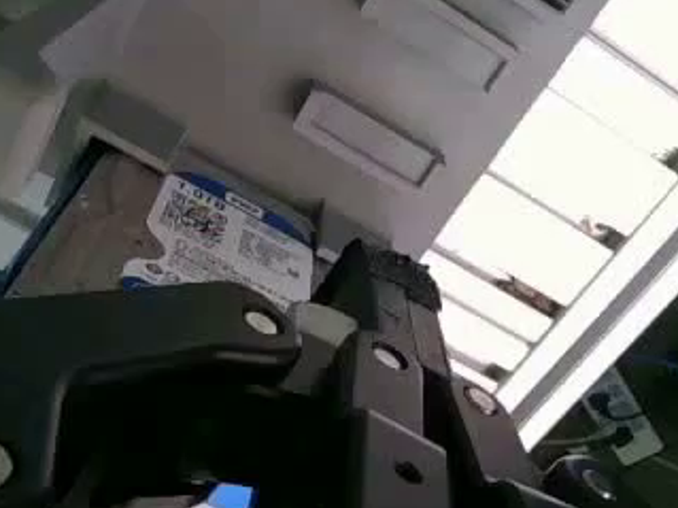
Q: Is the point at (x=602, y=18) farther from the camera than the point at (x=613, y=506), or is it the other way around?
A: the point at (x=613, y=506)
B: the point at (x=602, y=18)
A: B: the point at (x=602, y=18)
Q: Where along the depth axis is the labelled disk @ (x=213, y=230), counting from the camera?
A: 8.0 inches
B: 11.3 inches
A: B: 11.3 inches
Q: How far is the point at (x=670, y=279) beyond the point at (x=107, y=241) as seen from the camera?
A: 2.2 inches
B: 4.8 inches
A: B: 4.8 inches
